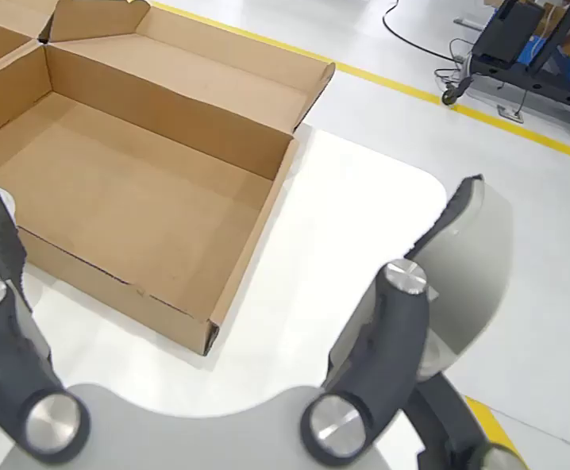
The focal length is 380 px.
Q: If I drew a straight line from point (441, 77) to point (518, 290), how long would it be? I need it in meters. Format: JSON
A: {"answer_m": 1.283}
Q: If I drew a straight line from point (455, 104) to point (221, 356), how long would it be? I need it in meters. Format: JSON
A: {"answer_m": 2.036}
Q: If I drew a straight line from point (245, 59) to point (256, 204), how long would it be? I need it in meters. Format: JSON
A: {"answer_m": 0.283}
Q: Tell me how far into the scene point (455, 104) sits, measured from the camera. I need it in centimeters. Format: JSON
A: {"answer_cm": 198.2}
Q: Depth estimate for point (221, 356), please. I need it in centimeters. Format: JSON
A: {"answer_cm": 31.8}
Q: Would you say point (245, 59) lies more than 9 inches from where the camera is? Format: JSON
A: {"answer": true}
